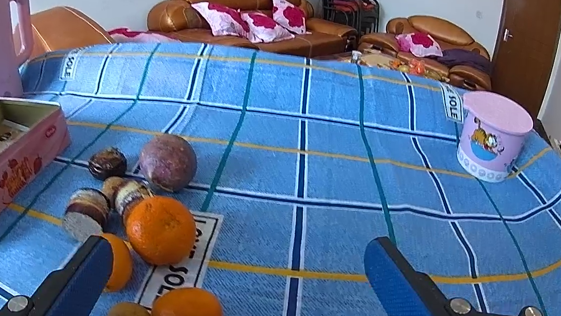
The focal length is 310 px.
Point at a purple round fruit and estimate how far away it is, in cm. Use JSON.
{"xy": [169, 163], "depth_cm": 23.7}
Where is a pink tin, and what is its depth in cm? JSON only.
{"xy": [497, 125], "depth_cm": 24.8}
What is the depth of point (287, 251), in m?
0.208
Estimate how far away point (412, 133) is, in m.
0.364
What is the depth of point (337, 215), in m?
0.239
